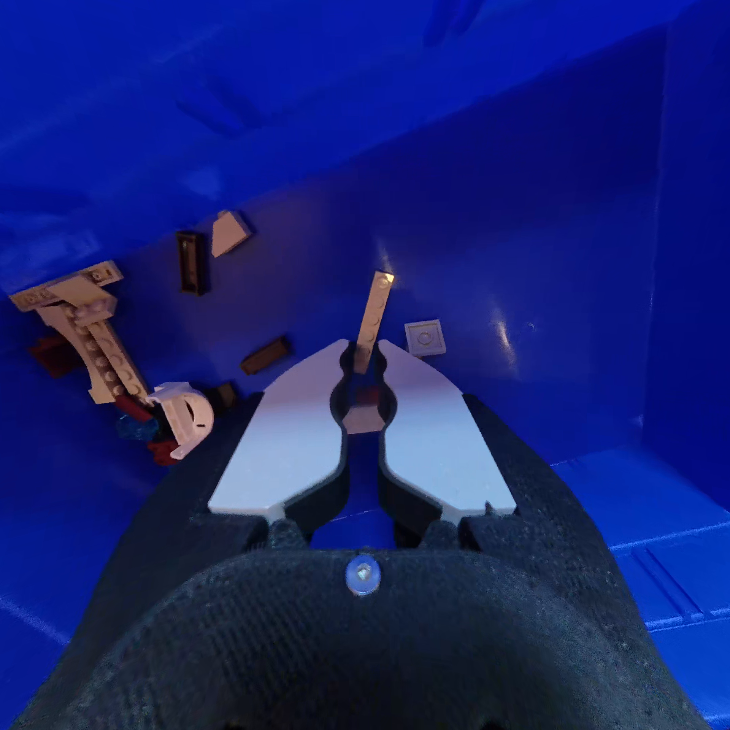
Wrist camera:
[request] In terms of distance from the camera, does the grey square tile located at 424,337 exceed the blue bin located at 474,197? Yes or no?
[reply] Yes.
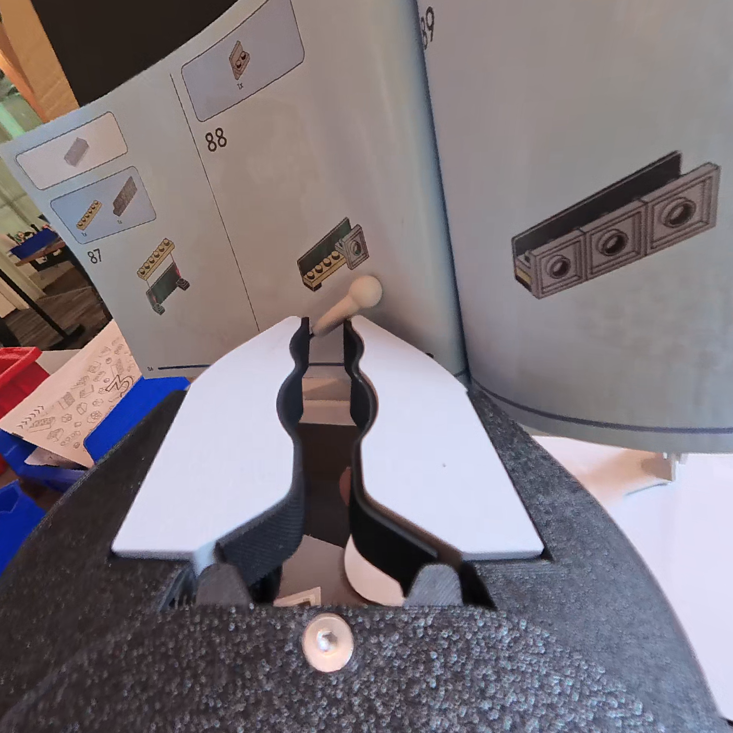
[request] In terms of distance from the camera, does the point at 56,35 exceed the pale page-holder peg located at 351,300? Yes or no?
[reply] Yes.
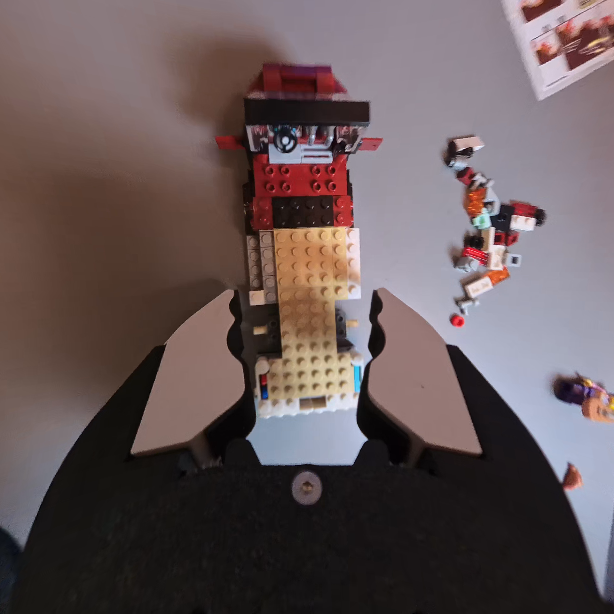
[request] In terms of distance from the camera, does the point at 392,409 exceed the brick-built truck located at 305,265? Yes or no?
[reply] No.
